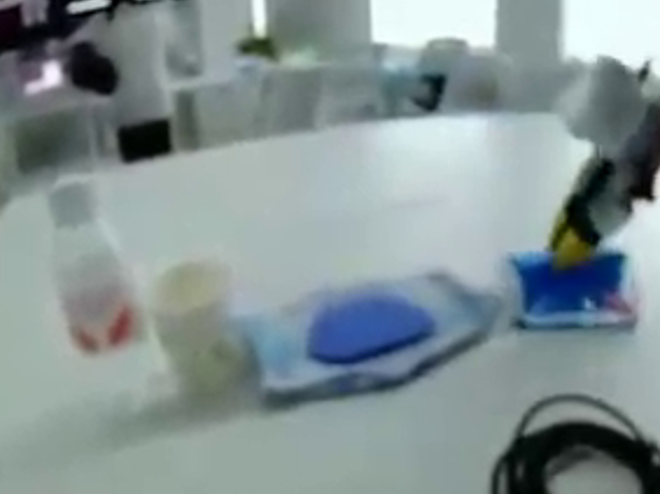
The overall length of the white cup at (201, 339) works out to 4 in.
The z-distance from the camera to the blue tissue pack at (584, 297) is 17 in.
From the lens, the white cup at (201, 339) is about 13 in away.
